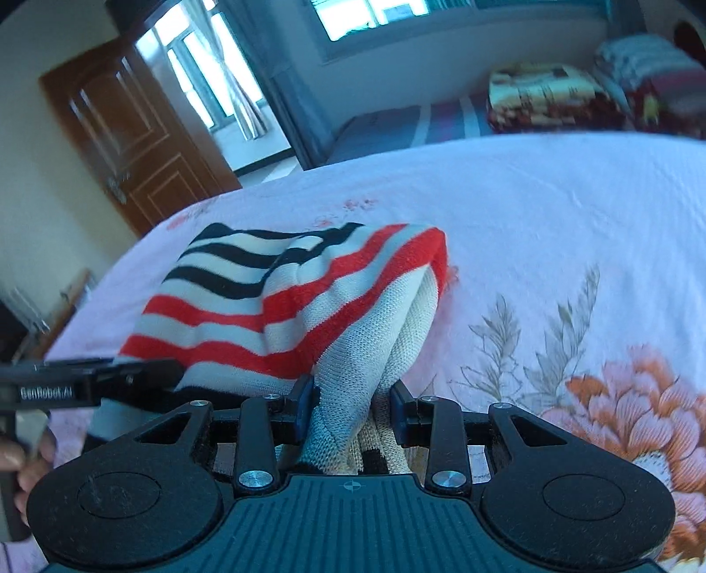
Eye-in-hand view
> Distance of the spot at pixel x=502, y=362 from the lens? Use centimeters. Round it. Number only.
15
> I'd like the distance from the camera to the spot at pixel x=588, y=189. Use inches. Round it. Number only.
8
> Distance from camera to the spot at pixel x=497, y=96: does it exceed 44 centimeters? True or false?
true
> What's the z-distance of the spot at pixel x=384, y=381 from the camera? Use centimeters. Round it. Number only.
12
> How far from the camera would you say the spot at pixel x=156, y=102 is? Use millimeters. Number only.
1616
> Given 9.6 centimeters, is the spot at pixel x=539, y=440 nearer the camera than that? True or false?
true
